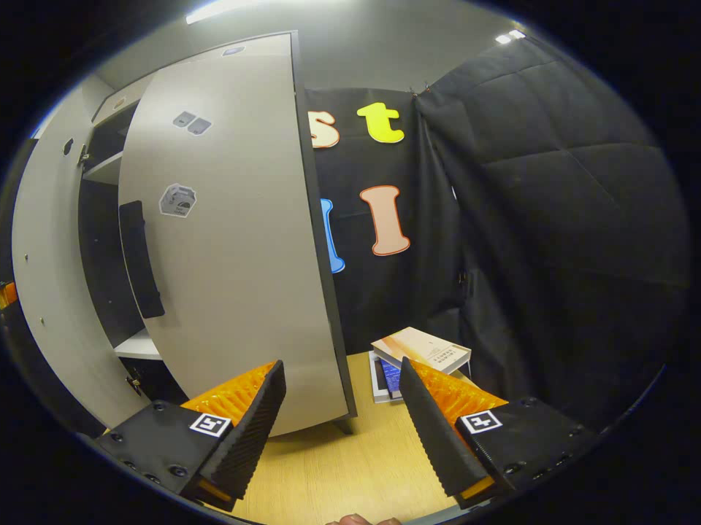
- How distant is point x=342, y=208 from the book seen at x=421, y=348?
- about 57.4 centimeters
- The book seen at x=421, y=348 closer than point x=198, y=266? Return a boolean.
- false
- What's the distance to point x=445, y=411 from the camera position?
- about 7.6 centimeters
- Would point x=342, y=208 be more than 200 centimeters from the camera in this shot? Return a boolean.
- false
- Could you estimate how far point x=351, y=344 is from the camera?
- about 82.4 centimeters
